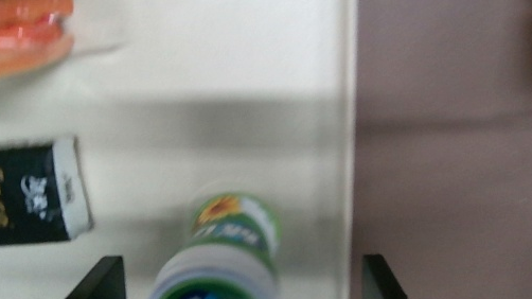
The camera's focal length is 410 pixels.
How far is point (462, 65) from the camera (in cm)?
21.5
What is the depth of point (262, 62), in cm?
21.7
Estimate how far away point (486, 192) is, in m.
0.227
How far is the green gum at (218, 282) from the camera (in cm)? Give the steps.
Physical size: about 4.6 cm
Edges: (155, 282), (277, 282)
Size in the image = 277 - 155 = 122 px
Depth = focal length * physical size / size in the image = 410 * 4.6 / 122 = 15.5 cm
